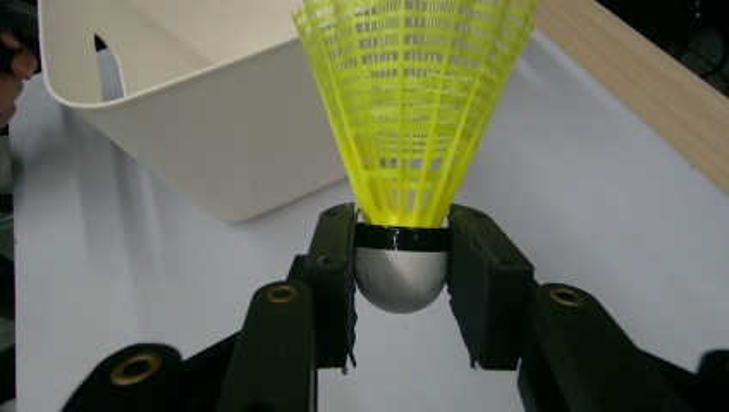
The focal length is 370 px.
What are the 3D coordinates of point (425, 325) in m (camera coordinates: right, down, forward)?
(0.041, 0.078, 0.245)

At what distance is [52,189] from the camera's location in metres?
0.329

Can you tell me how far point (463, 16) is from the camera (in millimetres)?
78

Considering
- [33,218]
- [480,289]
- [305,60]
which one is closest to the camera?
[480,289]

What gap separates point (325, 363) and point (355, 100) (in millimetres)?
59

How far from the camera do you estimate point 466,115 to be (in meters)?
0.087

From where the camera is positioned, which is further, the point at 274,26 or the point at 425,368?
the point at 274,26

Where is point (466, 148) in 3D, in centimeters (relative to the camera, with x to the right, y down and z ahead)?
(2.5, -1.4, 9.1)

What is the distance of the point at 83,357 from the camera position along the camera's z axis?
0.852ft

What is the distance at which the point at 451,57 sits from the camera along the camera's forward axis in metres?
0.082

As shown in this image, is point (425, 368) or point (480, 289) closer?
point (480, 289)

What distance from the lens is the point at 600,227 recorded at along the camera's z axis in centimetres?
26.3

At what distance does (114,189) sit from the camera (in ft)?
1.056

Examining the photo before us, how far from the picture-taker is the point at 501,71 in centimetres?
8.5

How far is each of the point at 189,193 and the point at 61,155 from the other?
0.673 feet

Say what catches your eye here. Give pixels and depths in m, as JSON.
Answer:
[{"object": "shuttlecock", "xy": [413, 129], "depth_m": 0.087}]

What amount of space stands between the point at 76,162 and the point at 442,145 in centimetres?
37.8

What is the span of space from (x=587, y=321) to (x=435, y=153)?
0.047 m
